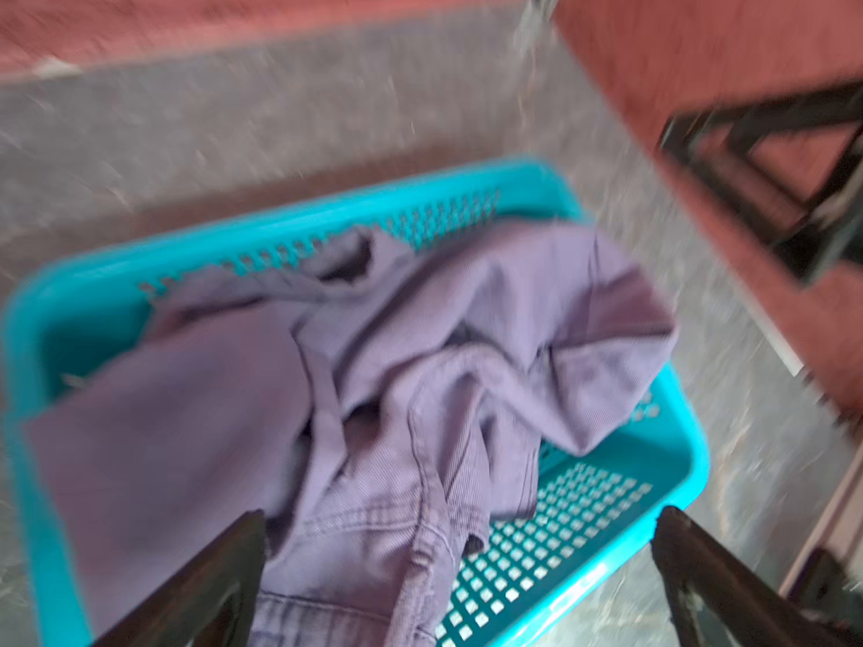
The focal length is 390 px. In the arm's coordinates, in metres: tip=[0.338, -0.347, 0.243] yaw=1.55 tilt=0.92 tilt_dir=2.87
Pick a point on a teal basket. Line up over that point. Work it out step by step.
Teal basket: at (75, 315)
Spot straight below the gripper: (385, 506)
Gap right in the image ≈ -0.165 m
Gap up in the image ≈ 0.086 m
Image right, in the arm's axes = (cos(yaw), sin(yaw)) = (cos(1.55), sin(1.55)) = (0.021, 1.000)
Image up, in the arm's axes = (-sin(yaw), cos(yaw)) = (-1.000, 0.021)
Move = gap right × image right + gap up × image up = -0.165 × (0.021, 1.000) + 0.086 × (-1.000, 0.021) = (-0.089, -0.163) m
Target = tip + move = (0.338, -0.347) + (-0.089, -0.163) = (0.249, -0.510) m
Length of the move = √((-0.089)² + (-0.163)²) = 0.186 m
Already lined up (within 0.02 m)? 0.186 ≥ 0.02, so no
